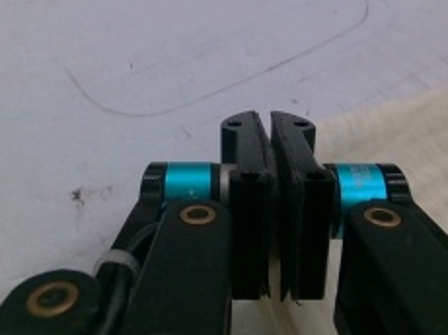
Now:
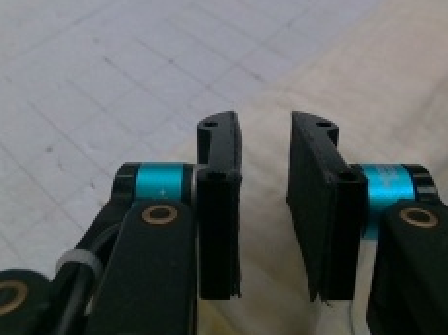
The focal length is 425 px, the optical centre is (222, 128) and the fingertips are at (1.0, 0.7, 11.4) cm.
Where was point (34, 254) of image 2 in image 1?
out of view
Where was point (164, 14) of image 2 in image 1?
[377, 82]
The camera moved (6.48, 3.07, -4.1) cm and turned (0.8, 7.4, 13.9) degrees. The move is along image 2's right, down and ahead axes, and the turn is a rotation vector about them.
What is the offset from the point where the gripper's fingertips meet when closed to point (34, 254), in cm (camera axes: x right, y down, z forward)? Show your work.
Match in image 1: out of view, so can't triangulate
Depth ≈ 13.9 cm
Right of the camera = (x - centre x) * depth / focal length = (34 - 222) * 13.9 / 425 = -6.1 cm
Down from the camera = (y - centre y) * depth / focal length = (254 - 128) * 13.9 / 425 = 4.1 cm
Offset = (right, down, depth) - fingertips = (-6.1, 4.1, 13.9) - (1.0, 0.7, 11.4) = (-7.1, 3.4, 2.5) cm
Would closing now pinch that exact spot? no
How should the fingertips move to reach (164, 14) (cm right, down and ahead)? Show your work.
Match in image 1: (377, 82)
Lens distortion: small
With the camera's turn undone = (377, 82) rotated by (-0.8, -7.4, -13.9) degrees = (303, 61)
Disparity in x = 303 - 164 = 139 px
Pixels from centre = 303 - 222 = 81 px
Depth = (focal length * move right - pixels from centre * move ahead) / disparity = (425 * 6.48 - 81 * (-4.1)) / 139 = (2754 - (-332.1)) / 139 = 3086.1 / 139 = 22.2 cm
Right of the camera = (x - centre x) * depth / focal length = (164 - 222) * 22.2 / 425 = -3.0 cm
Down from the camera = (y - centre y) * depth / focal length = (14 - 128) * 22.2 / 425 = -6.0 cm
Offset = (right, down, depth) - fingertips = (-3.0, -6.0, 22.2) - (1.0, 0.7, 11.4) = (-4.0, -6.7, 10.8) cm
Would closing now pinch that exact spot? no
